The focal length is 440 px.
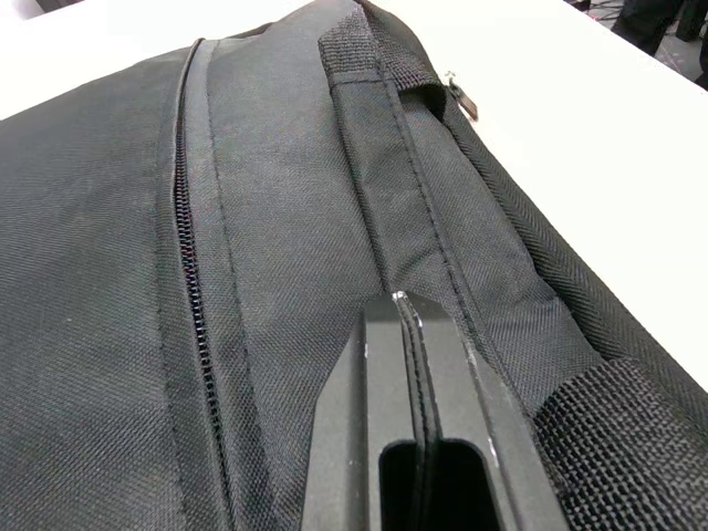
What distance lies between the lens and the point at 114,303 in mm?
113

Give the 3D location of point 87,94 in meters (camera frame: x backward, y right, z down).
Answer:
(-0.204, -0.125, -0.079)

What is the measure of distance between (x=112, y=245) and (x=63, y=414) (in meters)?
0.051

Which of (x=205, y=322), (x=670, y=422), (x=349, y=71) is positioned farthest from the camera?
(x=349, y=71)

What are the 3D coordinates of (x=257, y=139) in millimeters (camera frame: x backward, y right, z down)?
(-140, -31, -39)

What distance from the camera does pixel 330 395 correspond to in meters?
0.066

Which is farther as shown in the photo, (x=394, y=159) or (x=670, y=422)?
(x=394, y=159)

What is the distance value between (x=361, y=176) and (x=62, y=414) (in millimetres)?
91

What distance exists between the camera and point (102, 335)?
0.351ft

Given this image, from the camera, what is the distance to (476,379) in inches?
2.62

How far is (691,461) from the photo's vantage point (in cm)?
6.7

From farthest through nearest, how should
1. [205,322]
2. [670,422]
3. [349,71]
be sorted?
[349,71]
[205,322]
[670,422]

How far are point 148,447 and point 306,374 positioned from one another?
0.112 feet

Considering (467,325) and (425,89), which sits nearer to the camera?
(467,325)

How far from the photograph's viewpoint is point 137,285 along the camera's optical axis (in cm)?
11.4

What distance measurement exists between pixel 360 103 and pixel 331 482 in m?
0.108

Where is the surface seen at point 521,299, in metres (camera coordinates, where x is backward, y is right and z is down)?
(-0.105, 0.040, 0.009)

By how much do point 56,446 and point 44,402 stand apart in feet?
0.042

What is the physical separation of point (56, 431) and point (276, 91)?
122mm

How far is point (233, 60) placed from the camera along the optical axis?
0.184 metres

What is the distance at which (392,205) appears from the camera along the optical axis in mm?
114

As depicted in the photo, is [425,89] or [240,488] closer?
[240,488]

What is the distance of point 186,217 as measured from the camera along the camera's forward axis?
119 millimetres
